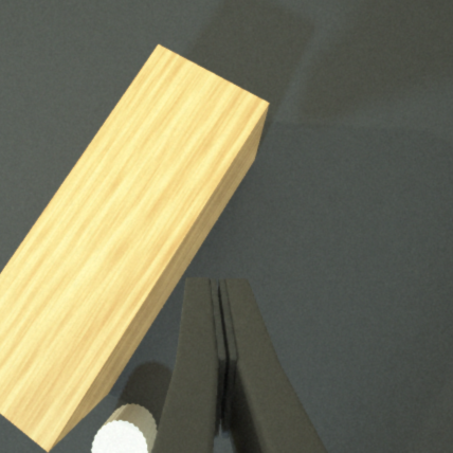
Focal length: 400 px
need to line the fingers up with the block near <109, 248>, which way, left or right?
left
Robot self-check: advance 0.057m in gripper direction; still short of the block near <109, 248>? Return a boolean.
false
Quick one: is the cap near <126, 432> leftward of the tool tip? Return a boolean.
true
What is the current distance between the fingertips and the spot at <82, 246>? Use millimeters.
about 62mm
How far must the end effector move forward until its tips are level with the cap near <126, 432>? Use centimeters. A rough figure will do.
about 4cm
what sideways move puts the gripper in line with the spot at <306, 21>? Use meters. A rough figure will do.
right: 0.06m
